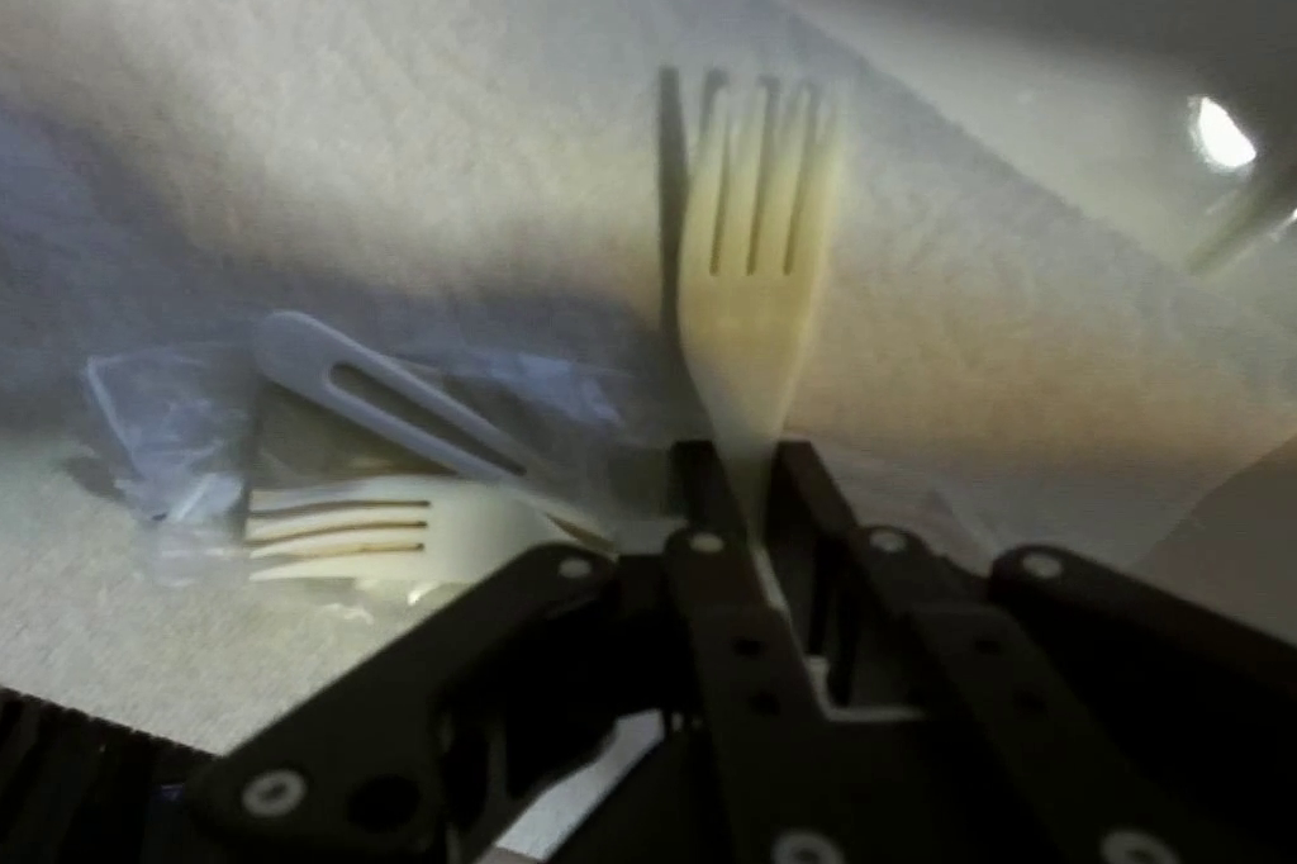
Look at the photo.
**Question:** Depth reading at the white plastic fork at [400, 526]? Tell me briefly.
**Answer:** Depth: 5.9 inches.

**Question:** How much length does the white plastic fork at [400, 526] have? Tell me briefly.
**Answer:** Estimated 2.0 inches.

